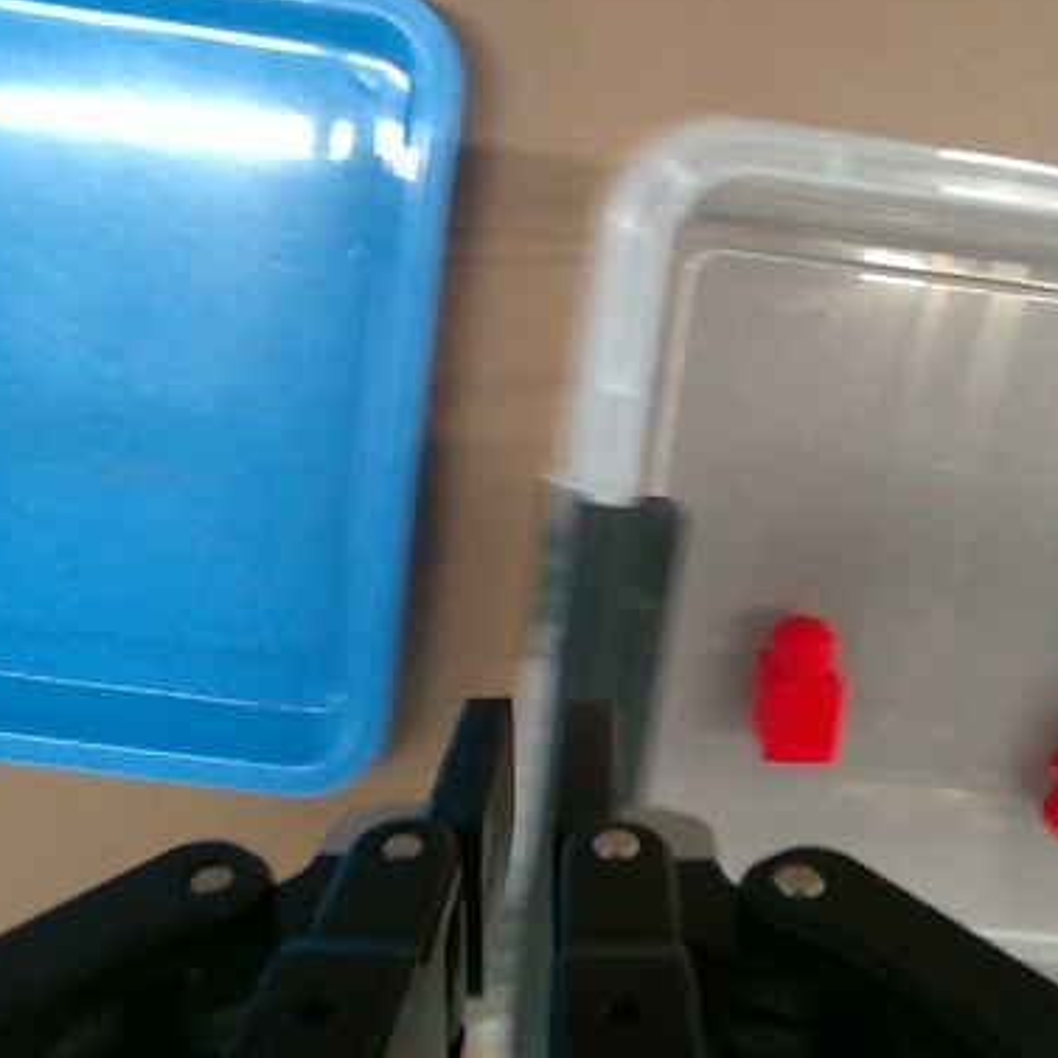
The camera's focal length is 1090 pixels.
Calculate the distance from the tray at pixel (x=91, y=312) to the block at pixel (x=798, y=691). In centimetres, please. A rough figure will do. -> ~33 centimetres
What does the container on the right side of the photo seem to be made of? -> It seems to be made of clear plastic.
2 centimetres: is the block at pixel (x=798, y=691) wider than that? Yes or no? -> Yes
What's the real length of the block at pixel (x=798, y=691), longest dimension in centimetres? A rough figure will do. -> ~6 centimetres
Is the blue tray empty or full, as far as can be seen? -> Empty
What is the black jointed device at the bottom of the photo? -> A robot gripper
